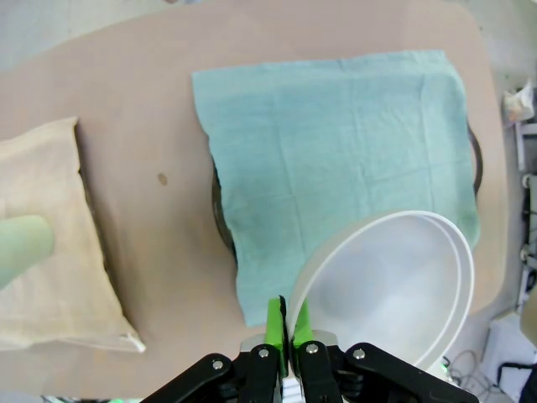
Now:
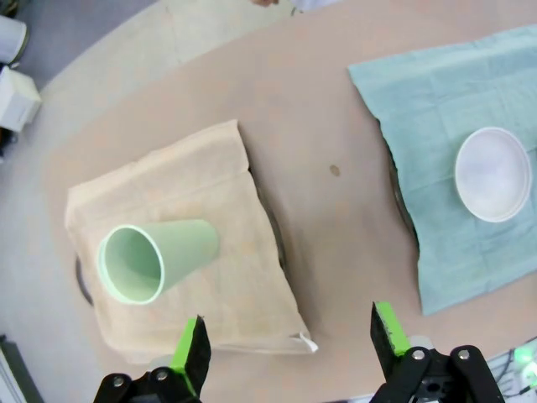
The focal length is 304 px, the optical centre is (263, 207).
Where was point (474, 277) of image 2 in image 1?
hidden
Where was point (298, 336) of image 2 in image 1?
[126, 336]
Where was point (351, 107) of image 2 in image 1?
[187, 117]
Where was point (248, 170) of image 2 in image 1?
[79, 171]
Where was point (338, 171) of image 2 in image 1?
[166, 180]
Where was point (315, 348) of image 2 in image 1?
[143, 347]
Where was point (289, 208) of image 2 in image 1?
[115, 213]
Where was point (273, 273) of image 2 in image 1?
[100, 275]
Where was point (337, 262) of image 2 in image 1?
[160, 268]
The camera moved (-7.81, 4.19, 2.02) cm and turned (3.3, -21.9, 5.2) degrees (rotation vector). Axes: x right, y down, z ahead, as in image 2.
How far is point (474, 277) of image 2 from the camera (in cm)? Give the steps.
Match in image 1: hidden, so can't triangulate
Depth ≈ 37.2 cm
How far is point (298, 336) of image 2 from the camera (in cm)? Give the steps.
Match in image 1: (126, 336)
Lens distortion: too large to triangulate
Depth ≈ 42.1 cm
